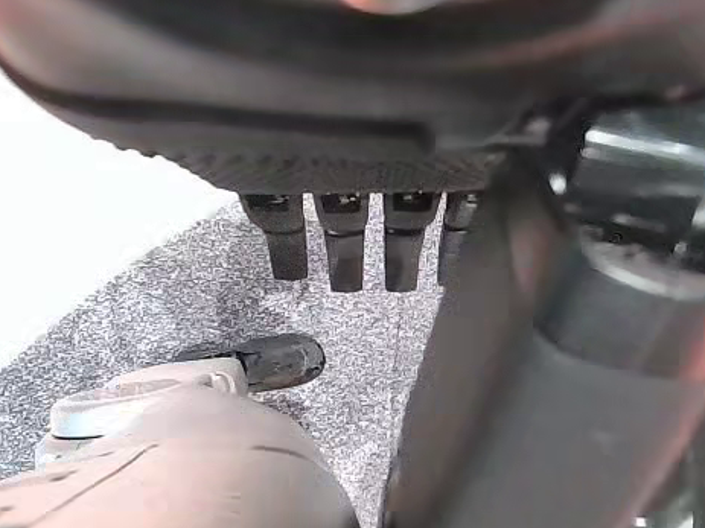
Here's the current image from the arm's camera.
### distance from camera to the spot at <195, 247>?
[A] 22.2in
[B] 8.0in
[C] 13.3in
A

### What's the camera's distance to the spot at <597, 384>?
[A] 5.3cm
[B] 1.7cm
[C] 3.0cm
A

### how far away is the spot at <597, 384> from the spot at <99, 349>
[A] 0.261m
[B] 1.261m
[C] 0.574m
C

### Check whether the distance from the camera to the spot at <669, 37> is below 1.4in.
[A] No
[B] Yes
A

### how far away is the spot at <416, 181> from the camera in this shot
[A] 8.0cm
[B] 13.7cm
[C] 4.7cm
A

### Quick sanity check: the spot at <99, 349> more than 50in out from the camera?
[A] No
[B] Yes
A

